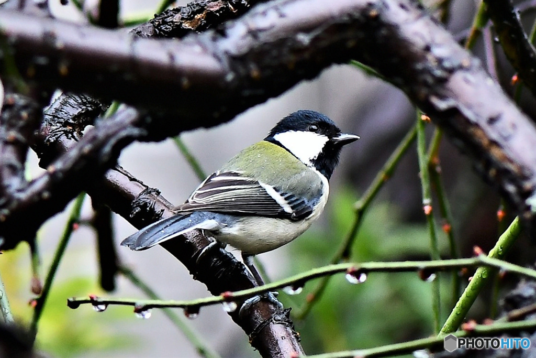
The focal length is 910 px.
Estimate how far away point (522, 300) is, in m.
0.280
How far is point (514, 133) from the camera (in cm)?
26.7
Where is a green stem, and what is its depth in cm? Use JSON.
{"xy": [429, 214], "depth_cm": 43.2}
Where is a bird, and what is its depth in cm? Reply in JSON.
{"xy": [261, 190], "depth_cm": 49.6}
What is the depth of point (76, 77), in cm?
26.1
